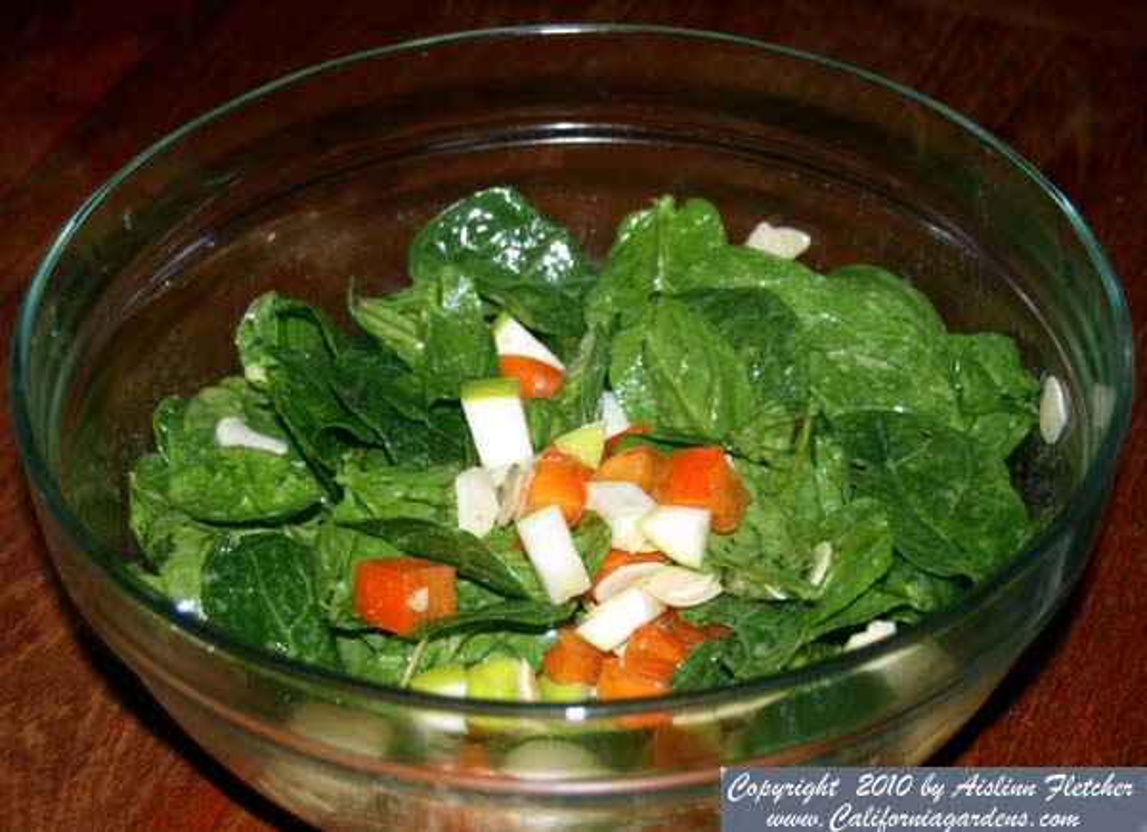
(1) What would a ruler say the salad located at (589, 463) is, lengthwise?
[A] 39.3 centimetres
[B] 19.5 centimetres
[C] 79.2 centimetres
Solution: B
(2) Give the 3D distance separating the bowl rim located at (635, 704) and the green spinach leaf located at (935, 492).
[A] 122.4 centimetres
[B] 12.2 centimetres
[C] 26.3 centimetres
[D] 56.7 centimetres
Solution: B
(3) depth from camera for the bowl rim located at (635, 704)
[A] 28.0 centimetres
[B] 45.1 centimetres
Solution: B
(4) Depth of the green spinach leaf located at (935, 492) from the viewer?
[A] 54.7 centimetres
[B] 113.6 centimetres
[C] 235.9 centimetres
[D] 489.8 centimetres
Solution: A
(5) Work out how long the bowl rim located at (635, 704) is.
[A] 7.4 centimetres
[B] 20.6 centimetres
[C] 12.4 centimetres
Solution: B
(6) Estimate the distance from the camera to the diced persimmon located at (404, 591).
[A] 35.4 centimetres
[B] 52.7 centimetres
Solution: B
